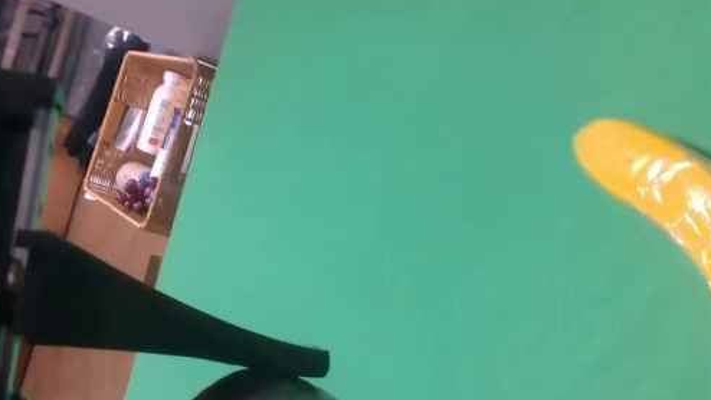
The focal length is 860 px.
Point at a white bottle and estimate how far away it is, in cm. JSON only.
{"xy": [160, 114], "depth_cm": 112.6}
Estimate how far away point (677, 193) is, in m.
0.338
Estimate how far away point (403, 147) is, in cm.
54.4
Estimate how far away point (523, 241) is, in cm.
44.3
